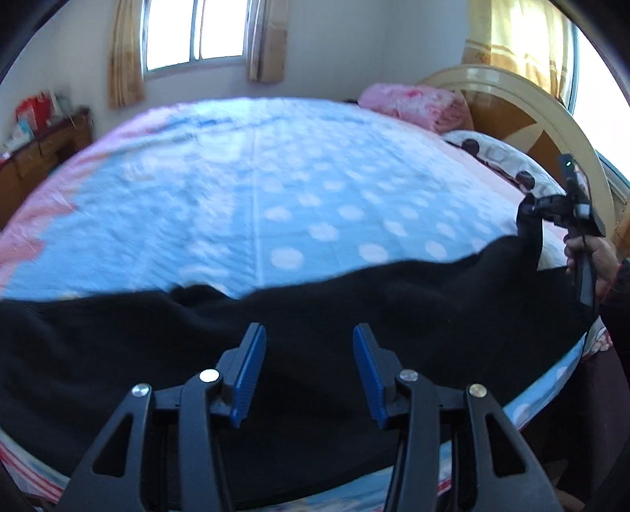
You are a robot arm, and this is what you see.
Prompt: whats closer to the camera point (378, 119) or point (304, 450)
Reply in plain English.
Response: Closer: point (304, 450)

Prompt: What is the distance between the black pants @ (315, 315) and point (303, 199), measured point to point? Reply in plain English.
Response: My estimate is 18.0 centimeters.

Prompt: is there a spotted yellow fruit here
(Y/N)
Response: N

